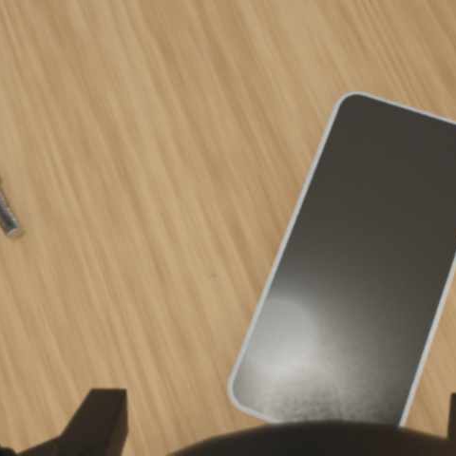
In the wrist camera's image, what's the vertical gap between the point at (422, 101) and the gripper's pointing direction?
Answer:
2.2 inches up
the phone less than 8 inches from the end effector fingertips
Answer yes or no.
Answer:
Yes
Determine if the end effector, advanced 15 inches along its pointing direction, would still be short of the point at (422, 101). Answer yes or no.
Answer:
No
